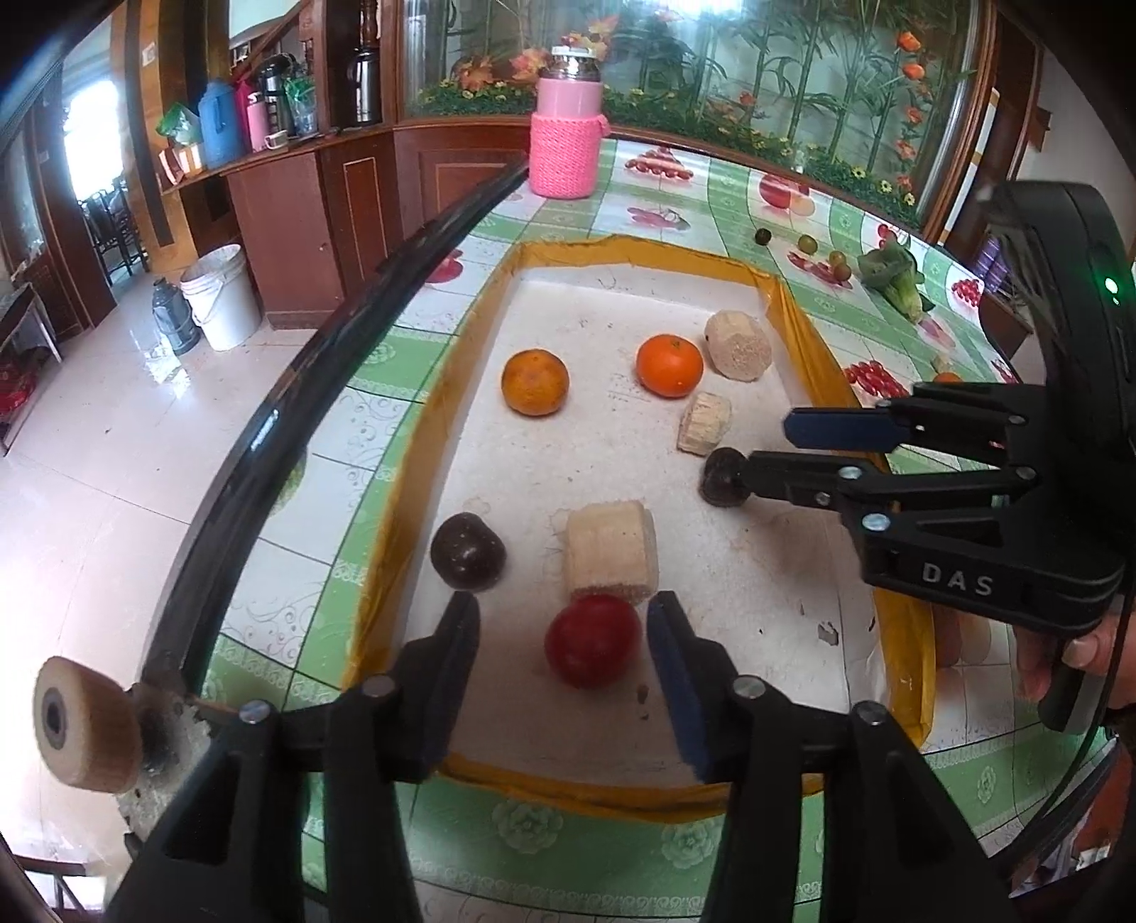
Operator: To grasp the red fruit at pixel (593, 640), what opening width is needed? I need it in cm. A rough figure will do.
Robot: 3 cm
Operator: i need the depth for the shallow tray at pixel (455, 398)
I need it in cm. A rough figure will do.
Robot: 19 cm
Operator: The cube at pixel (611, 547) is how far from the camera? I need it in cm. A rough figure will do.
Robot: 14 cm
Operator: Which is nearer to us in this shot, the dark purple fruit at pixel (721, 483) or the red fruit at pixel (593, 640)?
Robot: The red fruit
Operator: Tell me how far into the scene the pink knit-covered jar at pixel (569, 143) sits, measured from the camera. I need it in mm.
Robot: 348 mm
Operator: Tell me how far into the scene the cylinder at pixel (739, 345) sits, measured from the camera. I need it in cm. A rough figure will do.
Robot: 23 cm
